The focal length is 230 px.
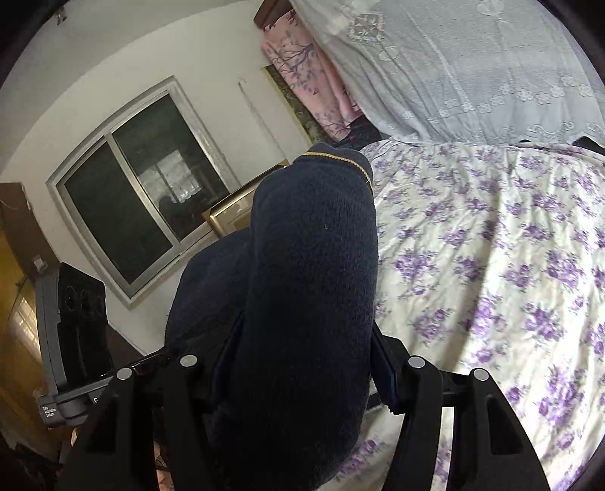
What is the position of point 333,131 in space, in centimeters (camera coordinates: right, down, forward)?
(18.2, -78.5, 129.0)

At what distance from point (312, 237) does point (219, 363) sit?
6.2cm

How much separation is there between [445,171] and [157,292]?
1.75m

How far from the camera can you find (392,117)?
0.80 metres

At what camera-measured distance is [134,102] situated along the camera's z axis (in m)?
0.98

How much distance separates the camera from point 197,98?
1.17m

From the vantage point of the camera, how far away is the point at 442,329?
227 mm

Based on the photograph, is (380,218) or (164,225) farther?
(164,225)

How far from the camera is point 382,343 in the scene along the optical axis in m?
0.09

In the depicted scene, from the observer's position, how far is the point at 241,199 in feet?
4.72

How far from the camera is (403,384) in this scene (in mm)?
66

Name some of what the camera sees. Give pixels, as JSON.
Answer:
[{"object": "window", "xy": [136, 212]}]

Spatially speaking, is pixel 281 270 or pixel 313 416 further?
pixel 281 270

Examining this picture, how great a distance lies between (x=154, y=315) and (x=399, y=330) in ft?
5.61

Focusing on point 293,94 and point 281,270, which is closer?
point 281,270

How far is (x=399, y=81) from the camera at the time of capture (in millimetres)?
618

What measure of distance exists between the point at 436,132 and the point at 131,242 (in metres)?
1.86

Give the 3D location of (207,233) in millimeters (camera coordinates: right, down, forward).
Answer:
(-682, -172, 1533)
